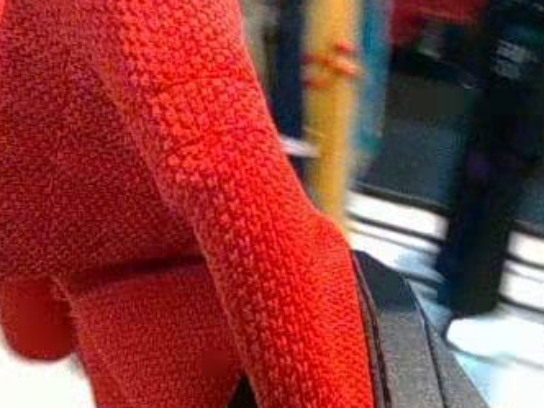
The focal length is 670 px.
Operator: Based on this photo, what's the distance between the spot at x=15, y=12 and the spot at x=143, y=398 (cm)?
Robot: 5.7 cm
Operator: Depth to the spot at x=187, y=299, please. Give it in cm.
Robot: 9.2 cm
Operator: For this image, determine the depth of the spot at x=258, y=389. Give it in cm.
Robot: 6.2 cm
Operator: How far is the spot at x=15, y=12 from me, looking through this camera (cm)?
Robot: 7.5 cm
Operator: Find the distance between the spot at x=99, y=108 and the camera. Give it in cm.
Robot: 7.7 cm
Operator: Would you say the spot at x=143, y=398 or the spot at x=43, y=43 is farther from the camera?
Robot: the spot at x=143, y=398
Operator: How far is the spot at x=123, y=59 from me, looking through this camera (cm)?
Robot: 6.3 cm
